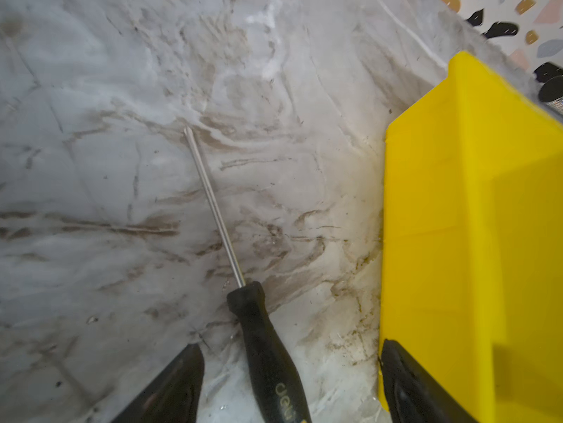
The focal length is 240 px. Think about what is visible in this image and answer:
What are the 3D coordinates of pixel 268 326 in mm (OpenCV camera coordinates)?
(-7, 58, 129)

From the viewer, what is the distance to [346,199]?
0.611 ft

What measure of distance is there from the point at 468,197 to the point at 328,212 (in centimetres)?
8.7

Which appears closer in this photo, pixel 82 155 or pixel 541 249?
pixel 82 155

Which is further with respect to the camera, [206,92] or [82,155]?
[206,92]

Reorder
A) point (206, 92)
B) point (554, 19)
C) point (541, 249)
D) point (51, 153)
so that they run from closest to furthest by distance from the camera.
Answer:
point (51, 153)
point (206, 92)
point (541, 249)
point (554, 19)

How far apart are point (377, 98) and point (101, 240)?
0.782 ft

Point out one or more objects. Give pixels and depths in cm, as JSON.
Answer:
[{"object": "empty bin", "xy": [436, 219], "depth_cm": 14.1}, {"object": "screwdriver", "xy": [251, 306], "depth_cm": 12.9}, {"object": "counter", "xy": [107, 146], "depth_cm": 13.7}]

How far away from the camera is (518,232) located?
8.78 inches

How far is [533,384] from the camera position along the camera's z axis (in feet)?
0.606

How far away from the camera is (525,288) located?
0.206 metres

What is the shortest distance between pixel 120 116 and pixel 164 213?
5.8cm

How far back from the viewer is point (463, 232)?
12.2cm

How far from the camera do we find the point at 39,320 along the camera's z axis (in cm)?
11.3

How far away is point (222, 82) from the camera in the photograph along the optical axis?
16.9 centimetres

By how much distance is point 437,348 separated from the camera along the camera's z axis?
0.124m

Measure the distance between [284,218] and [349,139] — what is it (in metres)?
0.091

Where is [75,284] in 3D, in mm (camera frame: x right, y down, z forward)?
(-99, 33, 120)
